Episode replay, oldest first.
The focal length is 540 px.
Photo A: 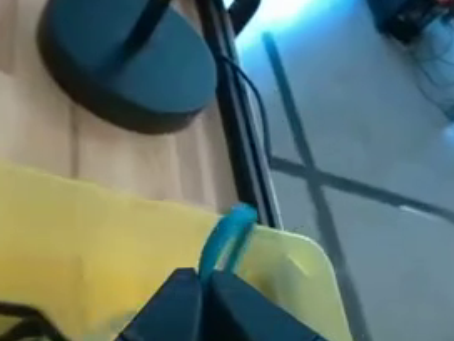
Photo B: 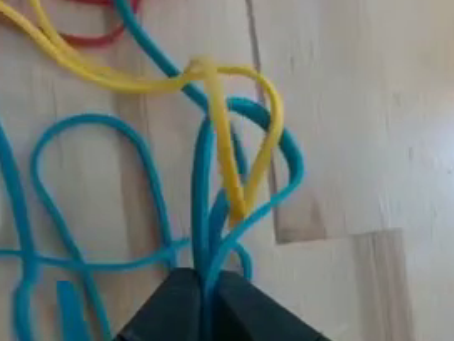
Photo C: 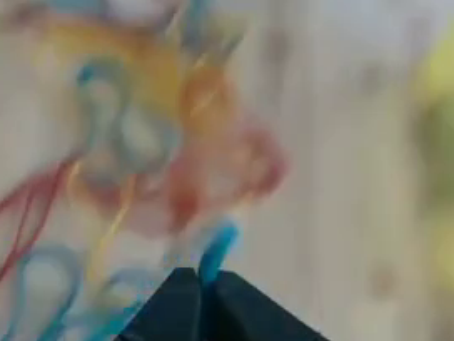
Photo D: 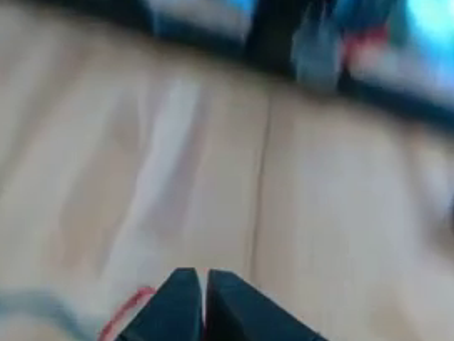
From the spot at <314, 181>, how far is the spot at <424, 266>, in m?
0.11
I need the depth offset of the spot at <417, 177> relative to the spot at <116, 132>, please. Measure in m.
0.10
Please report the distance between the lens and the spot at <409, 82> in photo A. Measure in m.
3.17
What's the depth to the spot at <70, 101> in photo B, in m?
0.15
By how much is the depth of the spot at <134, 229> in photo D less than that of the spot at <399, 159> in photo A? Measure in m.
2.20
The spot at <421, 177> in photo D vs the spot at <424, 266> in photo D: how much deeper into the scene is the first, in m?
0.11
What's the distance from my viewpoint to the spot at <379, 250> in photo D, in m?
0.45
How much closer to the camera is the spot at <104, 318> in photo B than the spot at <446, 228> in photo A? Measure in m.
2.30
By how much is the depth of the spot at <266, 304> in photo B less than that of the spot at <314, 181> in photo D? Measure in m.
0.41
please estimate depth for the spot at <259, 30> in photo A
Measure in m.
2.56
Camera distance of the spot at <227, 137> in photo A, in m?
0.47
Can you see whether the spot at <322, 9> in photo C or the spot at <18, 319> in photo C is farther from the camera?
spot at <322, 9> in photo C
